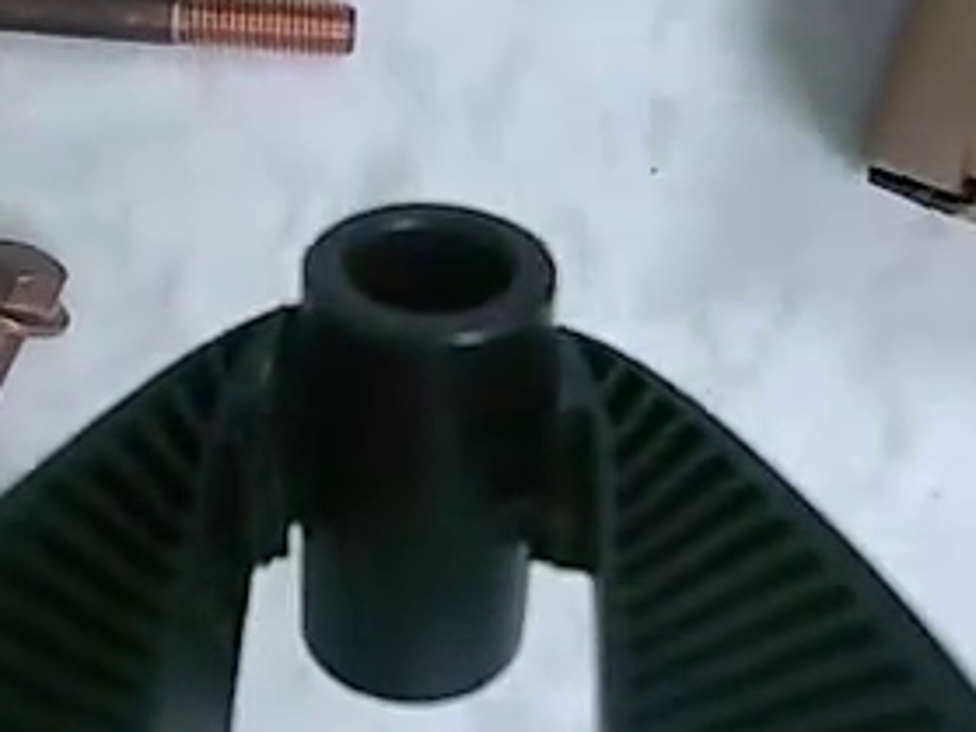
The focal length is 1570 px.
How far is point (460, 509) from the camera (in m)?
0.124
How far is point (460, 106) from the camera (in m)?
0.259
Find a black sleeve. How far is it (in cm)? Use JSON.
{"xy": [428, 467], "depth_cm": 12.2}
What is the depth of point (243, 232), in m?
0.261
